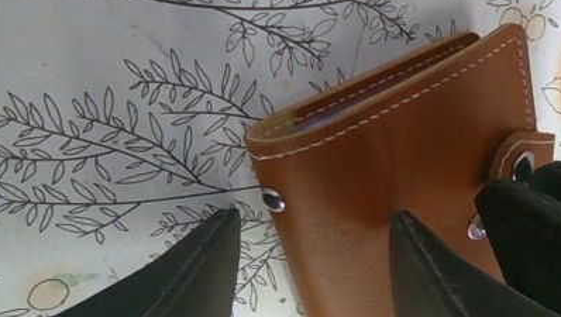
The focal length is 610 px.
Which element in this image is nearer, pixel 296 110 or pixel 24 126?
pixel 24 126

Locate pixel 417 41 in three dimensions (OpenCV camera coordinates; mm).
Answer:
(37, -31, 158)

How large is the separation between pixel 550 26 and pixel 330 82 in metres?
0.08

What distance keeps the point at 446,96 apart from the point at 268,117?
43 mm

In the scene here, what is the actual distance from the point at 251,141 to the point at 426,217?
0.173 feet

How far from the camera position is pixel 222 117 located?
14.2 centimetres

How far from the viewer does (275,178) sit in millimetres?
138

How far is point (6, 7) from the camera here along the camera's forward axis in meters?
0.12

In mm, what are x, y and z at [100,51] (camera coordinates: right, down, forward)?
(-36, -22, 125)

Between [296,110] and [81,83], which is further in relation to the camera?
[296,110]

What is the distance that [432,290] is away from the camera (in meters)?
0.09

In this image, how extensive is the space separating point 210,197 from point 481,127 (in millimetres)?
71

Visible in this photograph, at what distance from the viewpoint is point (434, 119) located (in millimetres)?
146

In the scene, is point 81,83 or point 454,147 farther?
point 454,147

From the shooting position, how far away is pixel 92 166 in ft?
0.44

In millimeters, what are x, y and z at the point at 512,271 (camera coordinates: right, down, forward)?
(57, 28, 146)

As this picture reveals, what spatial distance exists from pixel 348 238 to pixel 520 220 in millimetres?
41

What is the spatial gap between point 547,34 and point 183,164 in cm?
11.6

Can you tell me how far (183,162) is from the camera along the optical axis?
0.465 feet

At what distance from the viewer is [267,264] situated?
0.16 m

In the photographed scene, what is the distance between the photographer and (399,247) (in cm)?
12.7
